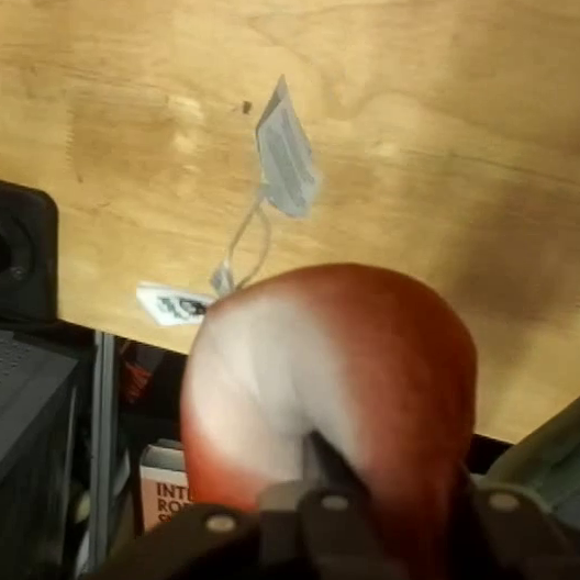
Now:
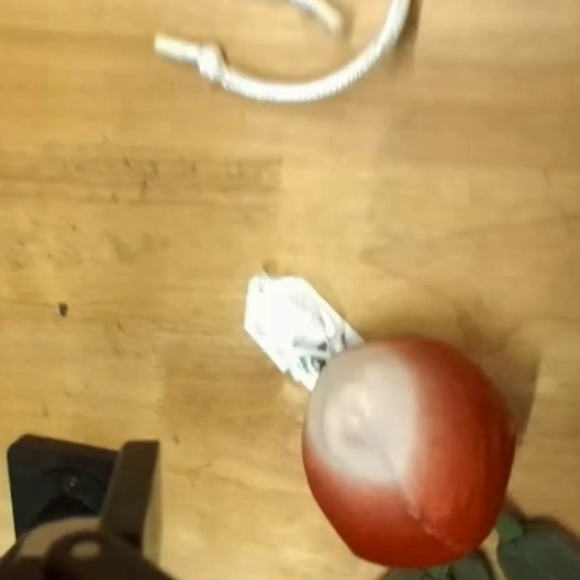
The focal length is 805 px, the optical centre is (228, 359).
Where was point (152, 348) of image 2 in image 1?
[61, 93]
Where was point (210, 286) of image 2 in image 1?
[116, 37]
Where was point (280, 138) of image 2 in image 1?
out of view
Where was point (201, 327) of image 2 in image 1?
[106, 77]
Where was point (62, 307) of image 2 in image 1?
out of view
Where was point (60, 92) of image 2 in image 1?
out of view
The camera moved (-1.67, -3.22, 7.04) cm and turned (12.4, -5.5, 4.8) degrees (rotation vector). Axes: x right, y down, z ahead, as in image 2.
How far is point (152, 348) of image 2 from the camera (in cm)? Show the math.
In image 1: (61, 93)
Lens distortion: small
With the camera's turn undone = (61, 93) rotated by (-12.4, 5.5, -4.8) degrees = (133, 289)
Disparity in y = 289 - 348 = -59 px
Pixels from centre = 289 - 359 = -70 px
Depth = (focal length × move down - pixels from centre × move ahead) / disparity = (805 × (-3.22) - (-70) × 7.04) / (-59) = (-2592.1 - (-492.8)) / (-59) = -2099.3 / (-59) = 35.6 cm
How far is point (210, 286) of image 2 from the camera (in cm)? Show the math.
In image 1: (116, 37)
Lens distortion: small
With the camera's turn undone = (116, 37) rotated by (-12.4, 5.5, -4.8) degrees = (181, 234)
Disparity in y = 234 - 286 = -52 px
Pixels from centre = 234 - 359 = -125 px
Depth = (focal length × move down - pixels from centre × move ahead) / disparity = (805 × (-3.22) - (-125) × 7.04) / (-52) = (-2592.1 - (-880)) / (-52) = -1712.1 / (-52) = 32.9 cm
